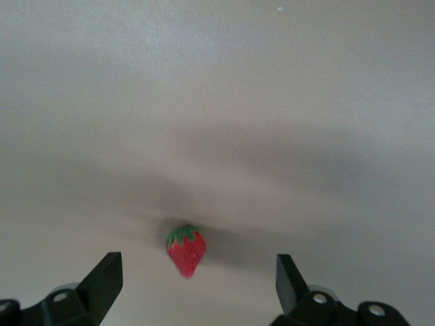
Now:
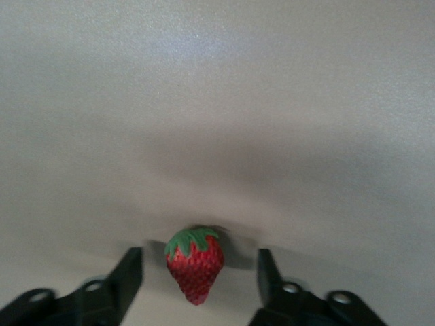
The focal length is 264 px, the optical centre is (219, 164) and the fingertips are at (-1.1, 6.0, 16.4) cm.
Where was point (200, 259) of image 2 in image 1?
[190, 247]
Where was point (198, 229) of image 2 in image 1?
[188, 227]
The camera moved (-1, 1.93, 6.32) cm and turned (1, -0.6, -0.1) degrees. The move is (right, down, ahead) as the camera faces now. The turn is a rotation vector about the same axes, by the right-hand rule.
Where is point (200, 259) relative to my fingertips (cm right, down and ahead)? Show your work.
Match in image 1: (190, 247)
Lens distortion: small
With the camera's turn undone = (190, 247) rotated by (-1, 0.6, 0.1) degrees = (192, 252)
Parallax in x = 192 - 200 = -8 px, too small to triangulate
Estimated depth ~ 13.3 cm
Right of the camera = (x - centre x) * depth / focal length = (200 - 219) * 13.3 / 264 = -1.0 cm
Down from the camera = (y - centre y) * depth / focal length = (259 - 164) * 13.3 / 264 = 4.8 cm
Offset = (right, down, depth) - fingertips = (-1.0, 4.8, 13.3) - (-1.1, 6.0, 16.4) = (0.1, -1.2, -3.1) cm
Between the fingers? maybe
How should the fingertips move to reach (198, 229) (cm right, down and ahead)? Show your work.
Match in image 1: (188, 227)
Lens distortion: small
With the camera's turn undone = (188, 227) rotated by (-1, 0.6, 0.1) degrees = (191, 232)
Parallax in x = 191 - 198 = -7 px, too small to triangulate
Estimated depth ~ 14.4 cm
Right of the camera = (x - centre x) * depth / focal length = (198 - 219) * 14.4 / 264 = -1.1 cm
Down from the camera = (y - centre y) * depth / focal length = (229 - 164) * 14.4 / 264 = 3.5 cm
Offset = (right, down, depth) - fingertips = (-1.1, 3.5, 14.4) - (-1.1, 6.0, 16.4) = (0.0, -2.5, -2.0) cm
Between the fingers? no
